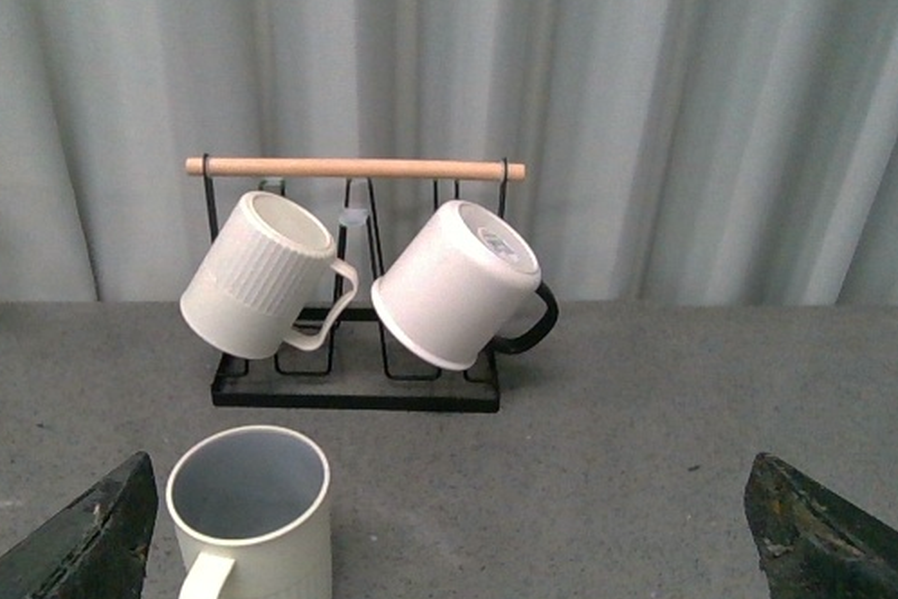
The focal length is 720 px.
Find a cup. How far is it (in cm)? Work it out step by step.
Position in the image: (255, 565)
Edges: (182, 560), (332, 557)
Size in the image = √((332 - 182)² + (560 - 557)²) = 150 px
Real size ≈ 7.6 cm
Distance = focal length · real size / size in the image = 720 · 7.6 / 150 = 36.5 cm
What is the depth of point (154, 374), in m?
0.604
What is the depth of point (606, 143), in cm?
64.8
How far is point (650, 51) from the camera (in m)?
0.592
